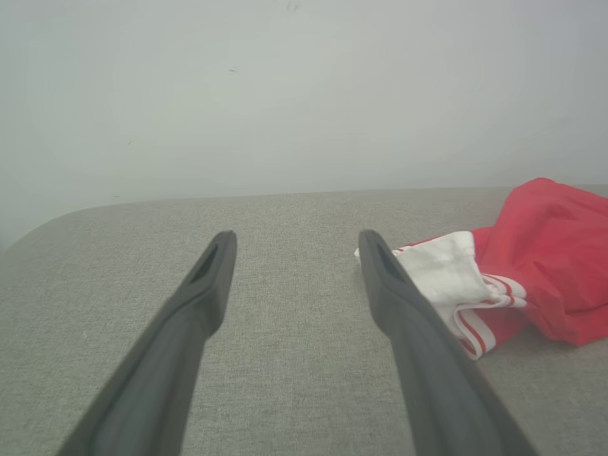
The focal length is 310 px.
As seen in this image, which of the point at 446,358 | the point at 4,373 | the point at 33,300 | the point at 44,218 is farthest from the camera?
the point at 44,218

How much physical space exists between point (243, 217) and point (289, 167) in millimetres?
240

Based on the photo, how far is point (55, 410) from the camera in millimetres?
197

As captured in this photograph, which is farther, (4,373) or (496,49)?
(496,49)

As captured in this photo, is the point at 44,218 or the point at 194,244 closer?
the point at 194,244

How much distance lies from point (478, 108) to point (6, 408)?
0.728 m

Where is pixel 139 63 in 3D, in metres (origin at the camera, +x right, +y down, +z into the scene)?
(-0.275, -0.276, 0.502)

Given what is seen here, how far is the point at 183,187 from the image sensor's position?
0.622 meters

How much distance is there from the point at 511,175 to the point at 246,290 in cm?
63.4

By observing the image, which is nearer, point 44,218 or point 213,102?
point 213,102

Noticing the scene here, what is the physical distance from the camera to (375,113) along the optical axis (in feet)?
1.840

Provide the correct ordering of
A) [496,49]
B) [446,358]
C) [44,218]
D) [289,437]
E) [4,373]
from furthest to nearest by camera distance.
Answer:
[44,218]
[496,49]
[4,373]
[289,437]
[446,358]

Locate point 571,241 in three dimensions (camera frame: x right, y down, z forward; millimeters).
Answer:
(237, 12, 263)

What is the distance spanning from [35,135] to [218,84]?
36.1cm

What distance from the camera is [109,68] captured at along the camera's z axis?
0.504 m

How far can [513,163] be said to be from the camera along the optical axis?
62.4 cm

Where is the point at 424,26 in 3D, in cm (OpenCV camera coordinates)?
(19.8, -33.5, 49.0)

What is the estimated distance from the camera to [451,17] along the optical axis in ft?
1.591

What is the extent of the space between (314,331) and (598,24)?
28.46 inches

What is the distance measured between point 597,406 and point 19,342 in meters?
0.421

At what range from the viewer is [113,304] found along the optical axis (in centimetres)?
27.0

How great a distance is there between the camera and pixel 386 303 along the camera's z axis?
0.260 feet

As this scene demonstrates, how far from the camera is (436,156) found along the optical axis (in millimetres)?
610
